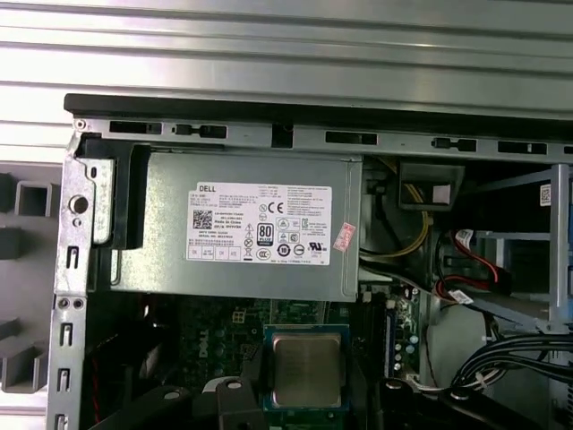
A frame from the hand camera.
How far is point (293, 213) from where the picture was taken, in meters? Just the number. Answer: 0.193
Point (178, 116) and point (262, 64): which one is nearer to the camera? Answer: point (178, 116)
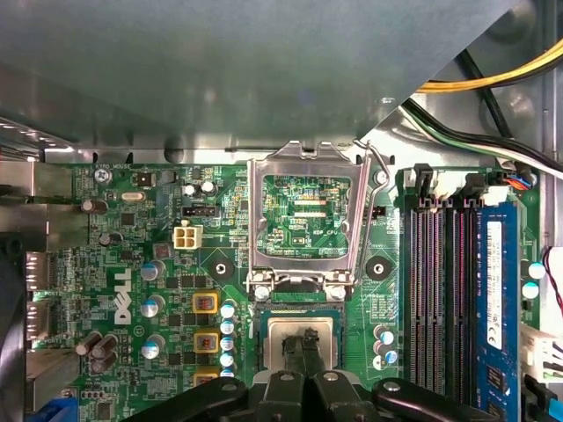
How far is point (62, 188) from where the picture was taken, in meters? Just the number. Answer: 0.155
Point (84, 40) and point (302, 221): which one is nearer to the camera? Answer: point (84, 40)
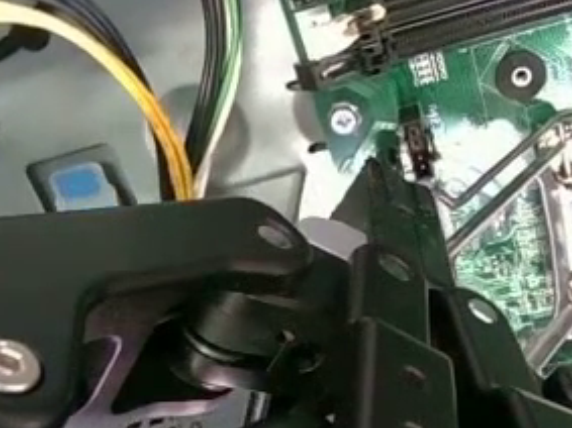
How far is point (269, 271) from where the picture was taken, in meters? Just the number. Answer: 0.107
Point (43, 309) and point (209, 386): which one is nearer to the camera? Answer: point (43, 309)
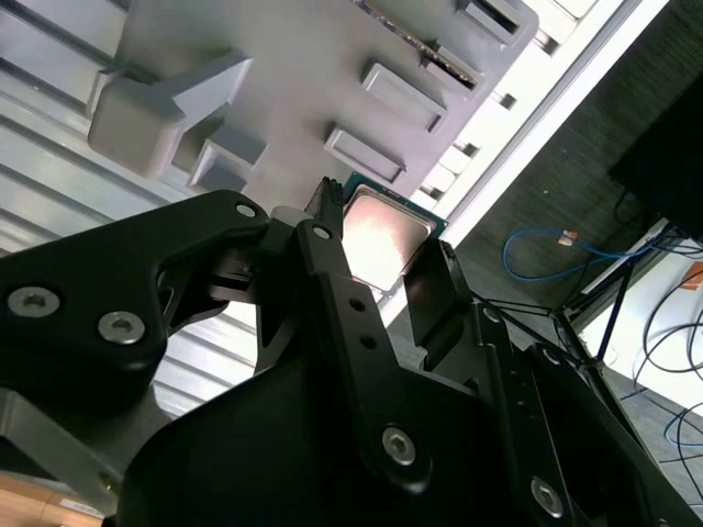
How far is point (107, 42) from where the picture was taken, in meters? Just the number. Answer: 0.281
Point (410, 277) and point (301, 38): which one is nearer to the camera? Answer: point (410, 277)
